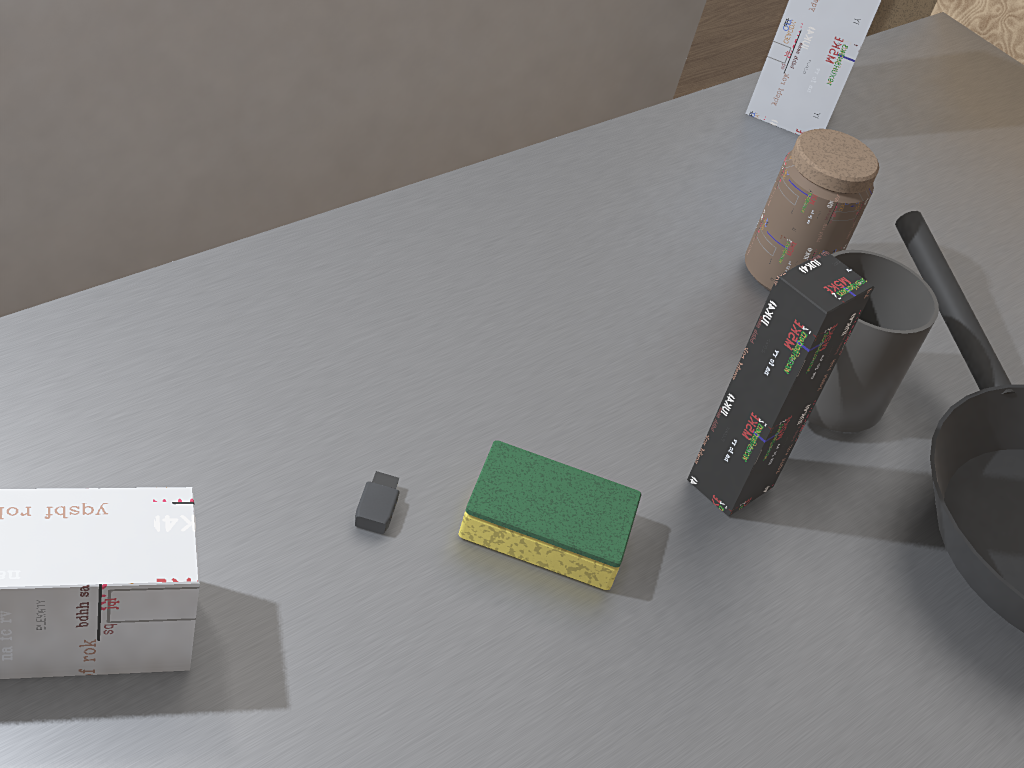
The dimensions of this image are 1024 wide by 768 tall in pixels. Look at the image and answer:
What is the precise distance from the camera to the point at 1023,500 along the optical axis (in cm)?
104.1

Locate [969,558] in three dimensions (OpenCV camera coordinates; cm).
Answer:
(29.5, 11.3, 94.6)

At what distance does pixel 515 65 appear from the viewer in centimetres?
168.4

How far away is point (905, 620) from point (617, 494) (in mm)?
204

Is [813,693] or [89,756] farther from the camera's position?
[813,693]

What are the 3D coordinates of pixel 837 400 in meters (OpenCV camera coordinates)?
(0.231, 0.012, 1.038)

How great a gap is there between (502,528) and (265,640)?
0.524 ft

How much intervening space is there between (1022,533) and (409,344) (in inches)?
17.55

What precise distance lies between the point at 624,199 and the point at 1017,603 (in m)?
0.465

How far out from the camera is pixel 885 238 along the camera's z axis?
49.21 inches

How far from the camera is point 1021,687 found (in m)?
0.920

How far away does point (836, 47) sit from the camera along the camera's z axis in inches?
50.26

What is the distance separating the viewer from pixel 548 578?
901mm

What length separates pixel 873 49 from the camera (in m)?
1.493

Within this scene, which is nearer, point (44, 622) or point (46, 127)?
point (44, 622)

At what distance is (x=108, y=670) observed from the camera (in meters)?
0.784
